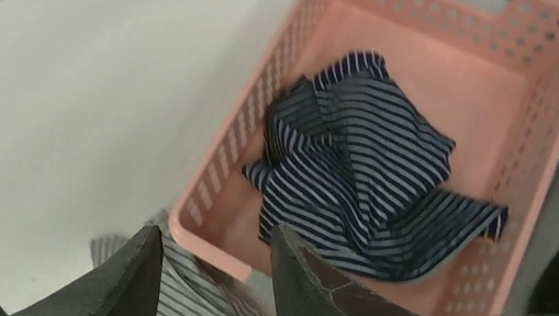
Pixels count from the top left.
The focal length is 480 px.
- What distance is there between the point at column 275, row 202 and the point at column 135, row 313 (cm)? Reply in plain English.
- A straight line from the point at column 275, row 202 to the point at column 135, row 313 would be 25.1cm long.
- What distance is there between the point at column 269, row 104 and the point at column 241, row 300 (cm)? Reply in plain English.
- A straight line from the point at column 269, row 104 to the point at column 241, row 300 would be 16.5cm long.
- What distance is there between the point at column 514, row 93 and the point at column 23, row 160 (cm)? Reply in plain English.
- A straight line from the point at column 514, row 93 to the point at column 23, row 160 would be 43.7cm long.
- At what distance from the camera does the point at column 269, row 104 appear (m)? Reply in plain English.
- Relative to the camera, the point at column 269, row 104 sits at a depth of 0.408m.
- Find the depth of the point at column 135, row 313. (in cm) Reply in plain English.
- The estimated depth of the point at column 135, row 313 from the camera is 9.8cm.
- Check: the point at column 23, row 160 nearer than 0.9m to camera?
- Yes.
